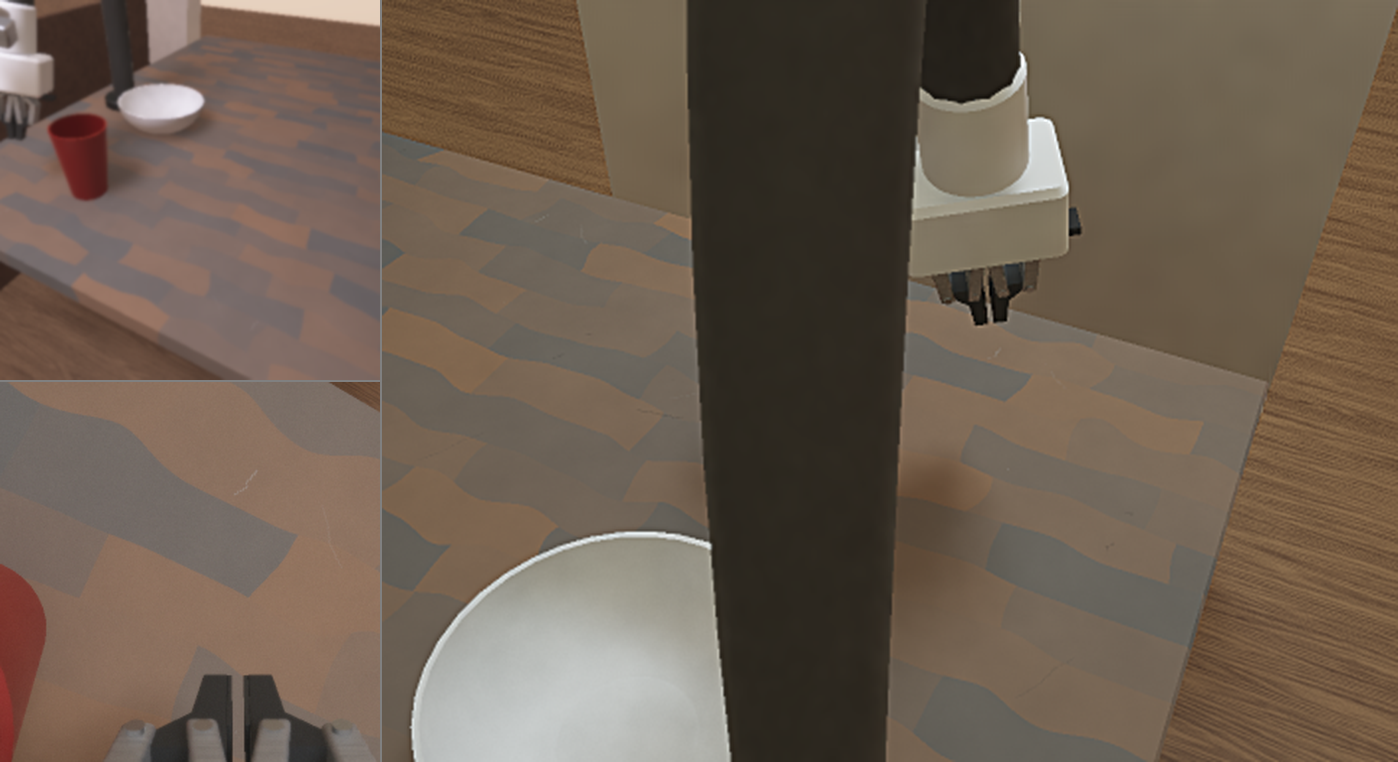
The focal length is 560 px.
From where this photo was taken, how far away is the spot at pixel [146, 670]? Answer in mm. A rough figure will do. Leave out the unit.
237

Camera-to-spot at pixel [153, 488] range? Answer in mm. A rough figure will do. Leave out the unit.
230

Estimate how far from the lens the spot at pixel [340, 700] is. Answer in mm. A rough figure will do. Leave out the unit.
245

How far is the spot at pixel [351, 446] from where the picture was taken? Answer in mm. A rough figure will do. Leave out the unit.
234

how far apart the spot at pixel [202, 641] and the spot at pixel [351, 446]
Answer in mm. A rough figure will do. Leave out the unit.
104

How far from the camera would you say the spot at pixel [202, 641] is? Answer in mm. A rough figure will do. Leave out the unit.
238

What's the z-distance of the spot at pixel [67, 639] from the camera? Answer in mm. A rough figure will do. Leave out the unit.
233

